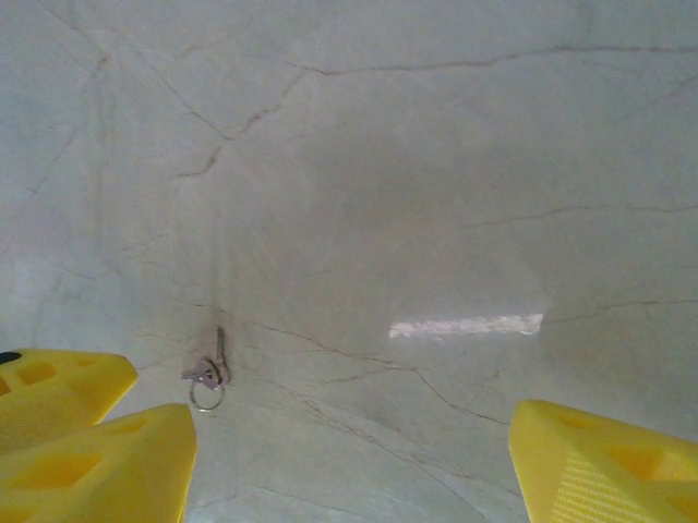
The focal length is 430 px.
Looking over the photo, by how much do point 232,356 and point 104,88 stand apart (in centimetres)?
10.9

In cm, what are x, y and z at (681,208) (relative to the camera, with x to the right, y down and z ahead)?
(6.3, -1.0, 7.9)

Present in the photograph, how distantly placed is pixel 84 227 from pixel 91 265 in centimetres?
2.0

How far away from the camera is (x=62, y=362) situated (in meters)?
0.151

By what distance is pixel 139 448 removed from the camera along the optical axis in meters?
0.071

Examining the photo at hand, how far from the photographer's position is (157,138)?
0.145m

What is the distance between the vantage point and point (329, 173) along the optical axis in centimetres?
11.6

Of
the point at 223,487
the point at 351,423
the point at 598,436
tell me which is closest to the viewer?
the point at 598,436

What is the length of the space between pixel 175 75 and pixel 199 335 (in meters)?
0.099

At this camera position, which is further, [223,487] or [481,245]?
[223,487]

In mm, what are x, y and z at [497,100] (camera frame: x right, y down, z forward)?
(32, -34, 88)

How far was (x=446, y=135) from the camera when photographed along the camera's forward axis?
96 millimetres

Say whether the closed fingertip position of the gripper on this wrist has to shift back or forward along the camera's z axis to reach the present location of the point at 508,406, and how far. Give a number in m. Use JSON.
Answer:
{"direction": "forward", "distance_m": 0.022}

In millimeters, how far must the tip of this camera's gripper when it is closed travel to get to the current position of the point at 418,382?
40

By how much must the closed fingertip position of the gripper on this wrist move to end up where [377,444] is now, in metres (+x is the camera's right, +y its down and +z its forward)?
(0.010, 0.027, 0.054)

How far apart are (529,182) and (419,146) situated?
1.02 inches

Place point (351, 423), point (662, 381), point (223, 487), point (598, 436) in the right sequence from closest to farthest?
point (598, 436), point (662, 381), point (351, 423), point (223, 487)

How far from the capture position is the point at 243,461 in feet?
0.649

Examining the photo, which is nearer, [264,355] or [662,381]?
[662,381]

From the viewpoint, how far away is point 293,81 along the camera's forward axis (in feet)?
0.363

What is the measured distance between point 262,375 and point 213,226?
0.061 metres

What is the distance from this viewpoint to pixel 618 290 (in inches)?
3.54

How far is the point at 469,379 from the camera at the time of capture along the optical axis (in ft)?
0.386

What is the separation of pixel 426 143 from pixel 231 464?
18.0 centimetres

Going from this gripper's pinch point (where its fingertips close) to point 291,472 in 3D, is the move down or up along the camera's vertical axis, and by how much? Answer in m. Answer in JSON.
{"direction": "down", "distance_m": 0.054}

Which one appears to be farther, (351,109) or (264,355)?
(264,355)

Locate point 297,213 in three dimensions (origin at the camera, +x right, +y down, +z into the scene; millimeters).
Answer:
(-14, -15, 126)
